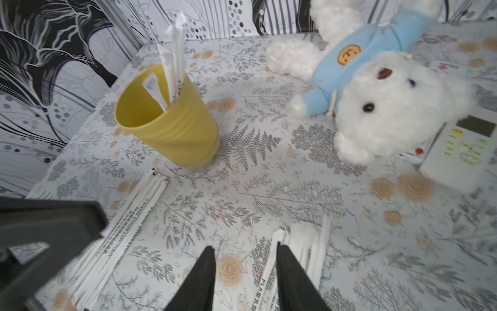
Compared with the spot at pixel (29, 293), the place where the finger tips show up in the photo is higher.
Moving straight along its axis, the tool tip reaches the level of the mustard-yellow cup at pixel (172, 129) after 0.161 m.
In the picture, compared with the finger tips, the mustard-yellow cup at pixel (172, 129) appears higher.
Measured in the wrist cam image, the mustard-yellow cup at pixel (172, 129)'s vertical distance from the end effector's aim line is 0.013 m up.
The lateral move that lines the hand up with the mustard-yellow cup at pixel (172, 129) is 0.101 m left.
